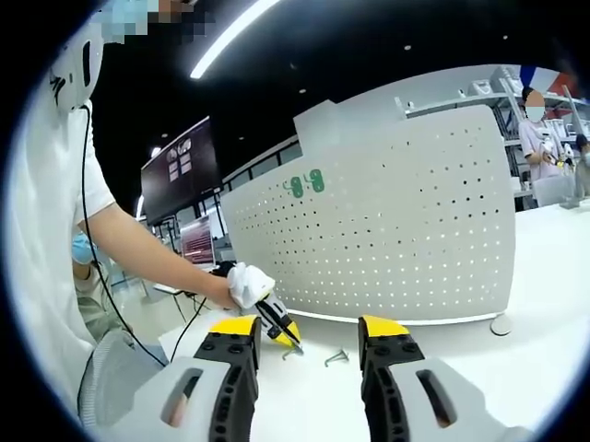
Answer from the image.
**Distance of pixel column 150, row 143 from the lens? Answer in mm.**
2196 millimetres

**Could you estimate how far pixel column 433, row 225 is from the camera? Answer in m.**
0.26 metres

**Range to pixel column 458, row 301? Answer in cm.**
25 centimetres

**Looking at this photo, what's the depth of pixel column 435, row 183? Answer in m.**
0.25 metres

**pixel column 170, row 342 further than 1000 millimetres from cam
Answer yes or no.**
No

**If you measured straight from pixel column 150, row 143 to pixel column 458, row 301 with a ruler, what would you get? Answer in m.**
3.72 metres

